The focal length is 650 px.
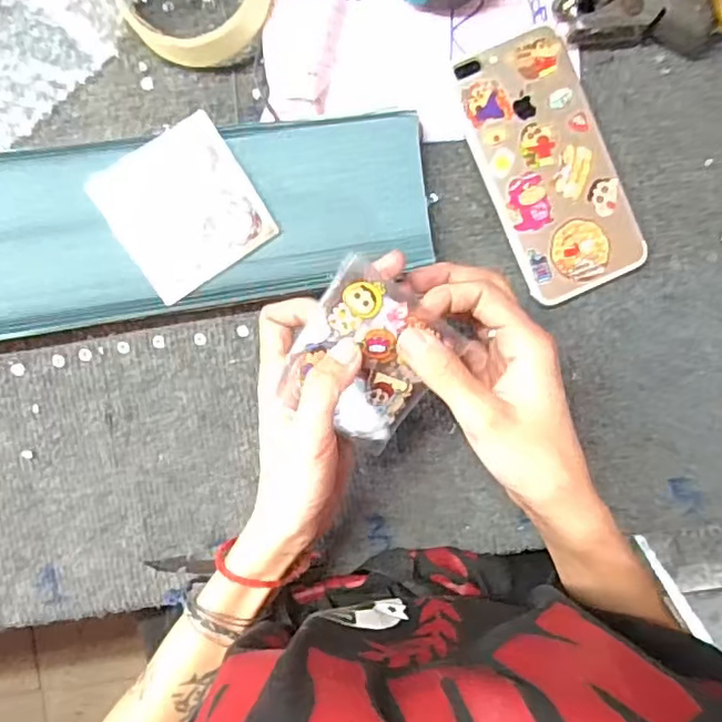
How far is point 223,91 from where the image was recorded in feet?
1.30

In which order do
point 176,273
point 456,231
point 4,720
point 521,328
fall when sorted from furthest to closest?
point 4,720 > point 456,231 > point 176,273 > point 521,328

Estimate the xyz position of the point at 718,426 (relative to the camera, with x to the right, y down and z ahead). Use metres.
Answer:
(0.226, 0.044, 0.418)

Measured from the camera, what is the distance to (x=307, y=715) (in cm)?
19.9

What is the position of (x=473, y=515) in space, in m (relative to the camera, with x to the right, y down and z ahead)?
(0.069, 0.097, 0.398)

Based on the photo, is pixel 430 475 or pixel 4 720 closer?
pixel 430 475

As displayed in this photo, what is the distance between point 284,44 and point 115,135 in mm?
110

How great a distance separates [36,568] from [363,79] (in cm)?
35.1

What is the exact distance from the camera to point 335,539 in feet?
1.27

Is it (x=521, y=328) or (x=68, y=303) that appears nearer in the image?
(x=521, y=328)

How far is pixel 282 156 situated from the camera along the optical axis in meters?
0.37

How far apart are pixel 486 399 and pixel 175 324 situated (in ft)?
0.64

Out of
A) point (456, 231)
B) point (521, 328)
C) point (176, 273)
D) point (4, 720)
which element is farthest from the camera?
point (4, 720)

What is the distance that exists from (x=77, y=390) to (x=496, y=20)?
334 mm

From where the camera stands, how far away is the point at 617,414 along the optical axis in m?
0.41

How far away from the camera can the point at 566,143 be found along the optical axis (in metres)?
0.41

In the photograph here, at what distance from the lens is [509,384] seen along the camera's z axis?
303 mm

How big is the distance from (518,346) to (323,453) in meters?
0.10

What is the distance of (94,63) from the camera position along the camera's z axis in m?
0.39

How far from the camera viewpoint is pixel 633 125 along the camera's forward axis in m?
0.42

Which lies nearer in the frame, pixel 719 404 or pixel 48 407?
pixel 48 407

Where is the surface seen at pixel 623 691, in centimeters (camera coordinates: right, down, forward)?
(8.7, 11.0, 20.8)

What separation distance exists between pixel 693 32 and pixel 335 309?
0.28m
